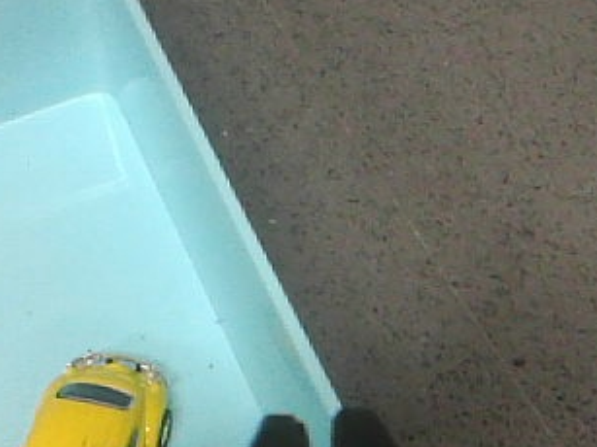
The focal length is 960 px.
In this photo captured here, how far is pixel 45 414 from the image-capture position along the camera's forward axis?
32.6cm

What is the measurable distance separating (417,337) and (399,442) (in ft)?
0.145

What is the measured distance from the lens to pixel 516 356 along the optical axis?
37.9 cm

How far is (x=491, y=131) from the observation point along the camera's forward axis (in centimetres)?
43.3

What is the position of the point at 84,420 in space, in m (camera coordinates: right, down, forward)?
(-0.072, 0.066, 0.322)

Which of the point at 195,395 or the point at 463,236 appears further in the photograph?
the point at 463,236

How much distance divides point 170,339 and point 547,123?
0.644 ft

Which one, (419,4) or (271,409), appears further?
(419,4)

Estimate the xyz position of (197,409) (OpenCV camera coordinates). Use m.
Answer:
(-0.038, 0.070, 0.362)

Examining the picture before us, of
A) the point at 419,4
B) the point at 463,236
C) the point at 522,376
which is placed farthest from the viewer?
the point at 419,4

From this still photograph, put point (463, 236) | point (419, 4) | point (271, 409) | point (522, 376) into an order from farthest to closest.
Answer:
1. point (419, 4)
2. point (463, 236)
3. point (522, 376)
4. point (271, 409)

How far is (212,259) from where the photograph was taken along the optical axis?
369 mm

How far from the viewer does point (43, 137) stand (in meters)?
0.422

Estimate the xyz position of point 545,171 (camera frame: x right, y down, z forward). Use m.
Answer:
(0.109, -0.023, 0.422)

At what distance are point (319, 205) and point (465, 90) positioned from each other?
0.304ft

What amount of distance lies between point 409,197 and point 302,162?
0.162ft

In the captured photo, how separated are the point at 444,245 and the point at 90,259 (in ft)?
0.482

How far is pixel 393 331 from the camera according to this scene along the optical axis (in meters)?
0.382

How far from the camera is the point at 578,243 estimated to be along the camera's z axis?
40.5 centimetres

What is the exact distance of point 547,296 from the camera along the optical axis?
0.392 meters

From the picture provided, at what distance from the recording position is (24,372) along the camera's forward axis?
1.206ft

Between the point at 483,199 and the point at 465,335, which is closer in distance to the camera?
the point at 465,335

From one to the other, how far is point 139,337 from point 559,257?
17.7 centimetres
